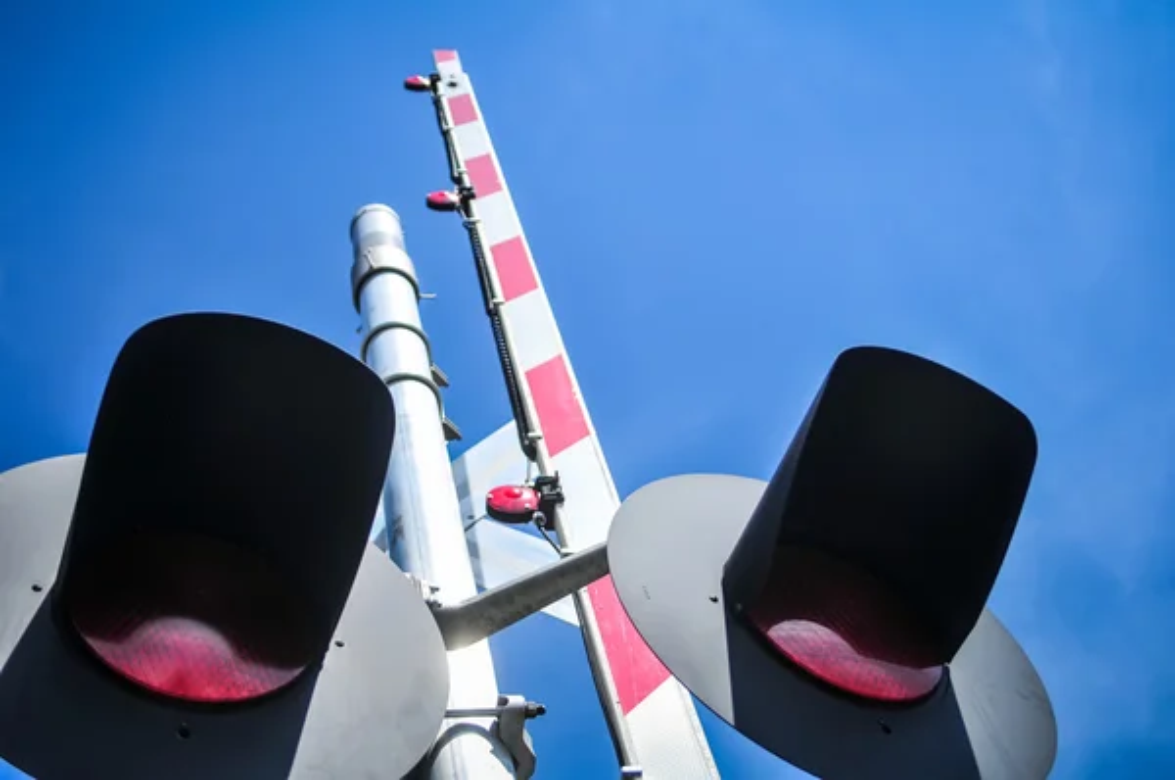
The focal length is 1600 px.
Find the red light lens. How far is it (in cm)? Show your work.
Position in the image: (190, 618)
Endpoints: (69, 586), (314, 651)
Apparent size = √((314 - 69)² + (651 - 586)²) = 253 px
Actual size ≈ 29.6 cm
Depth = focal length · actual size / apparent size = 1600 · 29.6 / 253 = 187.2 cm
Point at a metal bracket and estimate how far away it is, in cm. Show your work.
Position in the image: (517, 598)
Endpoints: (441, 632), (606, 557)
Apparent size = √((606 - 441)² + (632 - 557)²) = 181 px
Actual size ≈ 24.8 cm
Depth = focal length · actual size / apparent size = 1600 · 24.8 / 181 = 219.2 cm
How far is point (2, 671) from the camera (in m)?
1.76
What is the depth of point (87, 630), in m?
1.80
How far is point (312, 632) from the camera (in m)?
1.98
